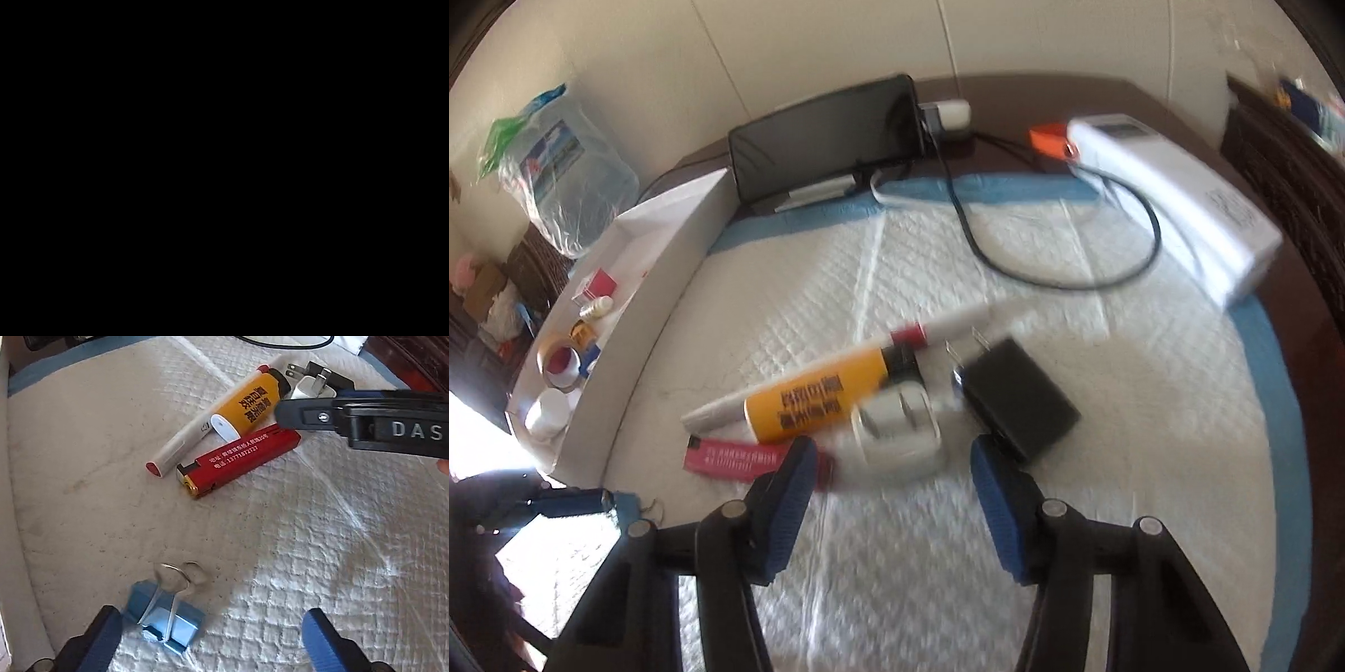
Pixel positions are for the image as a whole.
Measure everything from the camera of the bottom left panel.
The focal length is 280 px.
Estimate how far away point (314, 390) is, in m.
0.15
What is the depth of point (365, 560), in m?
0.14
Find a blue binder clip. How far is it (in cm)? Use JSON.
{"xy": [167, 616], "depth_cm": 11.0}
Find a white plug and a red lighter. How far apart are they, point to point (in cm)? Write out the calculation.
White plug: at (310, 385), depth ≈ 15.7 cm
Red lighter: at (237, 460), depth ≈ 14.4 cm
Gap across the image ≈ 8.0 cm
Depth gap = 15.7 - 14.4 = 1.3 cm
Straight-line distance = sqrt(gap across the image^2 + depth gap^2) = sqrt(8.0^2 + 1.3^2) = 8.1 cm
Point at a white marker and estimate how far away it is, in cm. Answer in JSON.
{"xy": [188, 438], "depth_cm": 15.2}
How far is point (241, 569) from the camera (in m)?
0.13
